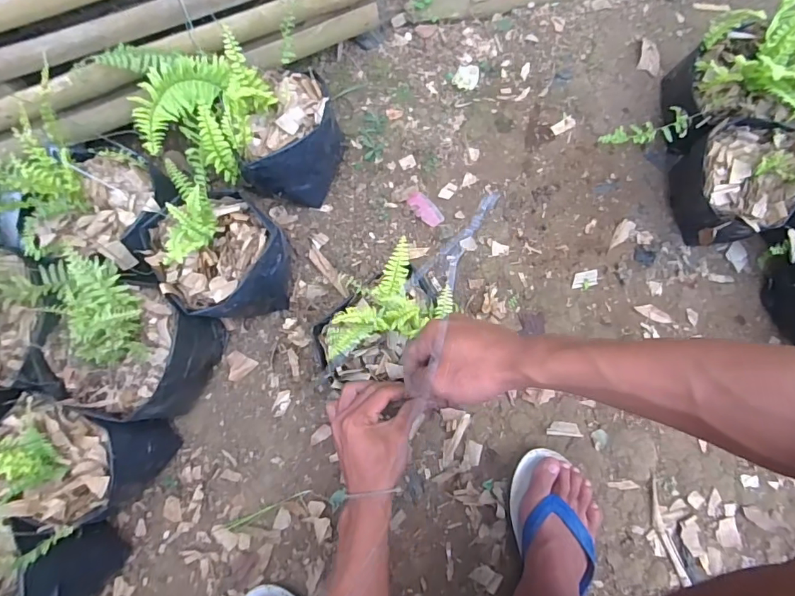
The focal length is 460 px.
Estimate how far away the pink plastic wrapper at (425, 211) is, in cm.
70.9
